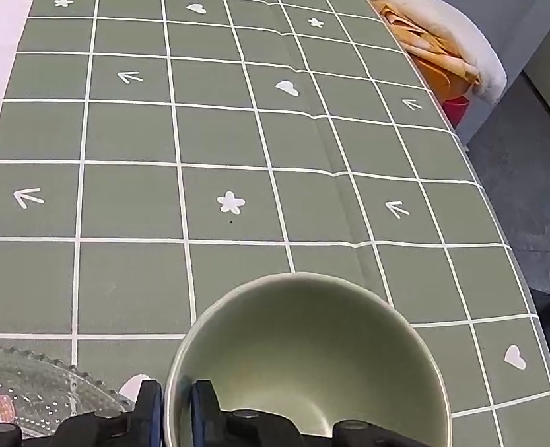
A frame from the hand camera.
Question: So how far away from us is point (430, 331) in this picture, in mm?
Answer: Point (430, 331) sits about 236 mm away.

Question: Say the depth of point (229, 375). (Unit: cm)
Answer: The camera is 16.7 cm from point (229, 375).

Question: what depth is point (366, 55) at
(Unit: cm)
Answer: Point (366, 55) sits about 36.9 cm away.

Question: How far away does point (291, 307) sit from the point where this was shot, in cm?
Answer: About 16.7 cm.

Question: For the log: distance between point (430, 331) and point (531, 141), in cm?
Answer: About 203.5 cm, straight-line.

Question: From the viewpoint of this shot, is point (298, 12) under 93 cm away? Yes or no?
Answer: yes

